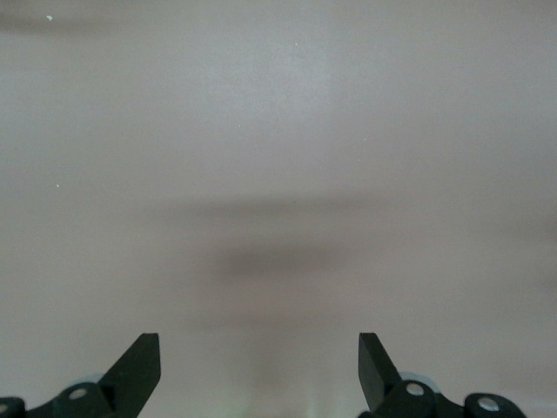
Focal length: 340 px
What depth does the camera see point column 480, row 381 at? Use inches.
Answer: Roughly 25.5 inches.
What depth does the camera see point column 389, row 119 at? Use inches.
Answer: Roughly 20.2 inches.
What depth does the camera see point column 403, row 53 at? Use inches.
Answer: Roughly 19.2 inches.
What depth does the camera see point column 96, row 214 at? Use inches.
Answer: Roughly 21.7 inches.
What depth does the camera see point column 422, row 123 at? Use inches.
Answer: Roughly 20.3 inches.
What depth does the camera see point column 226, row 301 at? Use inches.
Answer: Roughly 23.5 inches.
